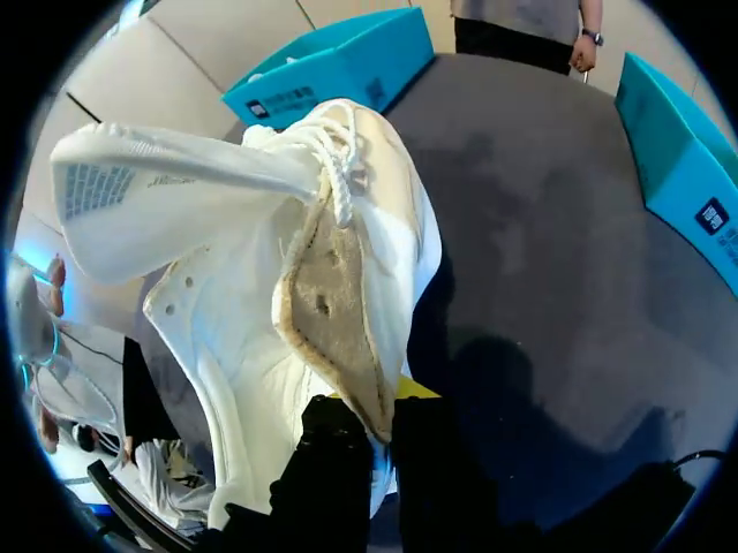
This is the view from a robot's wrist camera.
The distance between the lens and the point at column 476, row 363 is 7 inches.
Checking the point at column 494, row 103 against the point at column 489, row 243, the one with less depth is the point at column 489, row 243.
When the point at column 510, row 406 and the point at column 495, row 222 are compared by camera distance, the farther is the point at column 495, row 222.
